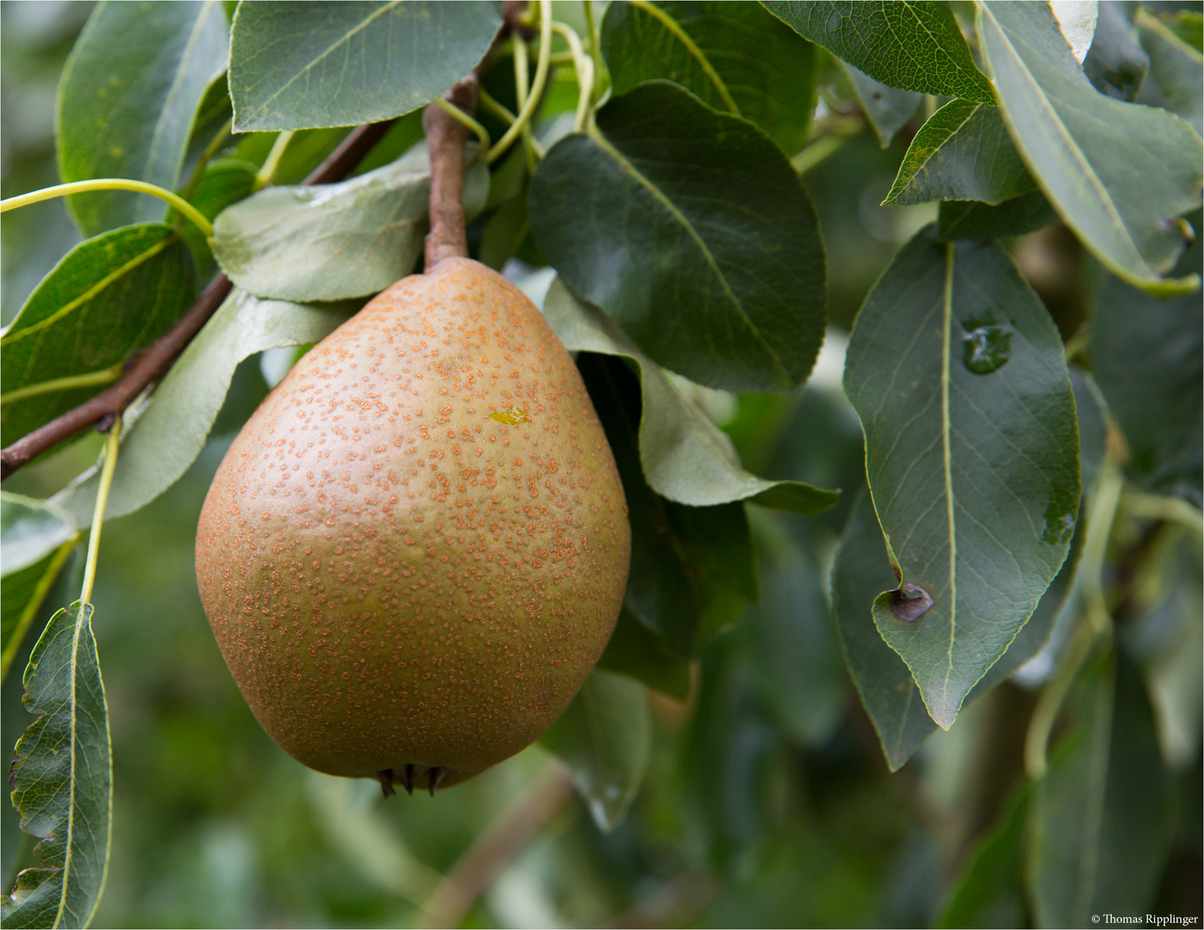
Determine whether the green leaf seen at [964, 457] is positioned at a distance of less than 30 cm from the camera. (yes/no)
Yes.
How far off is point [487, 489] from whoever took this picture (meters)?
0.216 m from the camera.
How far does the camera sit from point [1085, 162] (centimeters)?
Looks like 19.6 cm.
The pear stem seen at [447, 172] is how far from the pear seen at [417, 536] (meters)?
They're about 0.076 m apart.
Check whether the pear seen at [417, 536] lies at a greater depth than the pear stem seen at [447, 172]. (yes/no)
No.
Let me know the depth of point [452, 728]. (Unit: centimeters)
It's roughly 21.8 cm from the lens.
